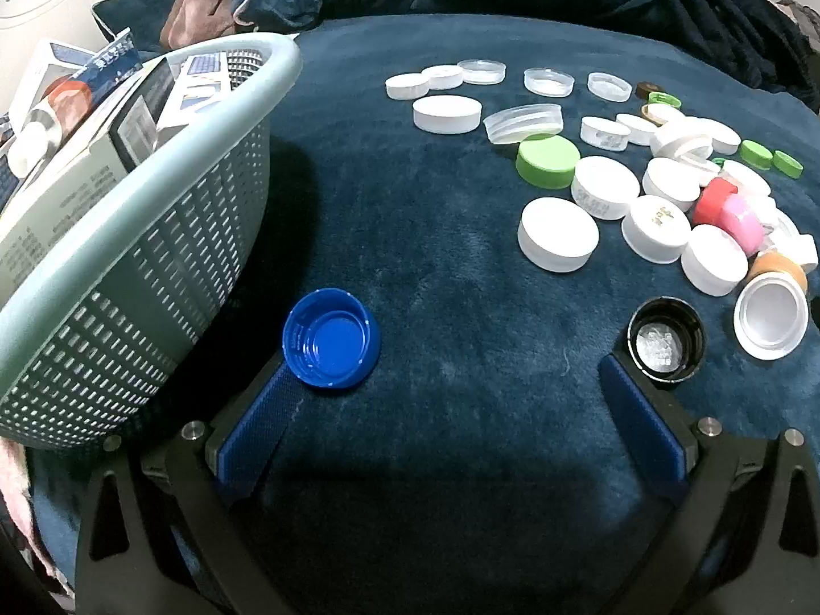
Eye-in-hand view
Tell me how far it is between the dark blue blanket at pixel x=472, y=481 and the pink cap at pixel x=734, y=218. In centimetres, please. 14.2
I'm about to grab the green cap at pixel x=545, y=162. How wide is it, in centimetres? 2.6
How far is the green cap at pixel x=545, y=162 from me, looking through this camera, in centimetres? 14.9
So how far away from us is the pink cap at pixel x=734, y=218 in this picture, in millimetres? 114
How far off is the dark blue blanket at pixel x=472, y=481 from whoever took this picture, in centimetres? 7.4
